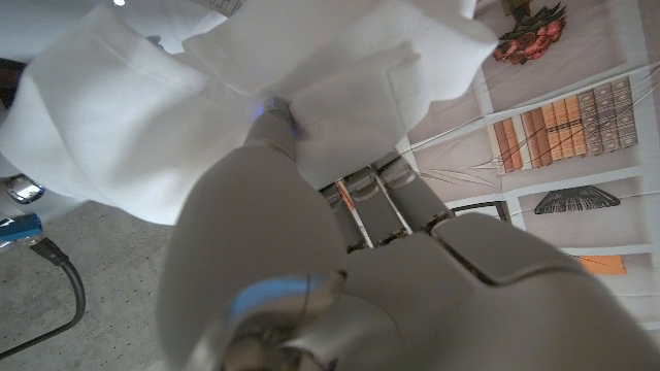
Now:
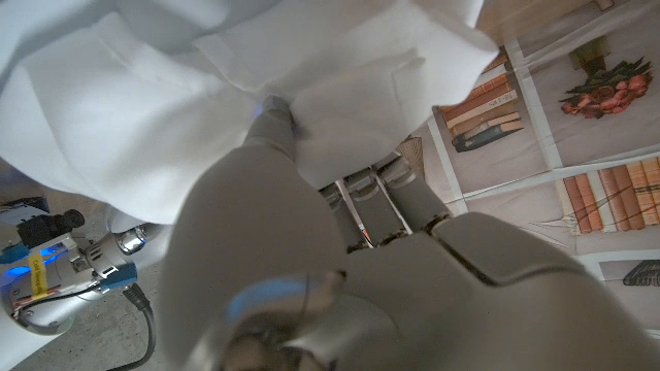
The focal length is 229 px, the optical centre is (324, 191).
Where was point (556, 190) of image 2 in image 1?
[487, 135]
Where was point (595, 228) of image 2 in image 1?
[516, 167]
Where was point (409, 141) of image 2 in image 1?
hidden
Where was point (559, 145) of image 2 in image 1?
[491, 92]
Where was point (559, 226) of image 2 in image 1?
[489, 168]
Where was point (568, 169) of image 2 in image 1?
[498, 114]
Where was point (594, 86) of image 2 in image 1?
[520, 32]
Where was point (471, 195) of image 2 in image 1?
[418, 145]
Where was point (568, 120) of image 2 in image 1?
[499, 66]
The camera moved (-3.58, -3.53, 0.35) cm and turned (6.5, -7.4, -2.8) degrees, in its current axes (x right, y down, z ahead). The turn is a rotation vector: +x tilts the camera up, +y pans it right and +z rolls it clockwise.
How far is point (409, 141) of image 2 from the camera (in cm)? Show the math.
In image 1: hidden, so can't triangulate
Depth ≈ 58.6 cm
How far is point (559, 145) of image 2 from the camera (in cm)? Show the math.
In image 1: (491, 92)
Lens distortion: small, but non-square pixels can throw off triangulation
Depth ≈ 41.7 cm
